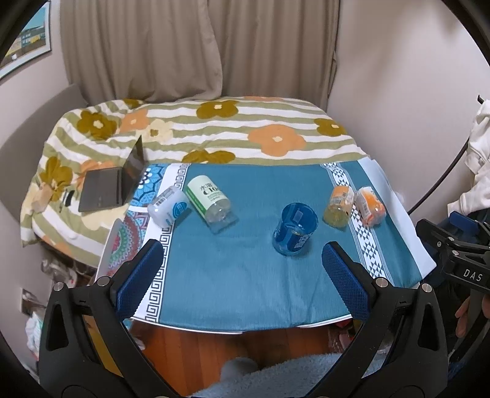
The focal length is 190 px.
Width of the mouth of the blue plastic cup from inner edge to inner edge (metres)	0.06
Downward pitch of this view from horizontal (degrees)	50
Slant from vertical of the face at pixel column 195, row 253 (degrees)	90
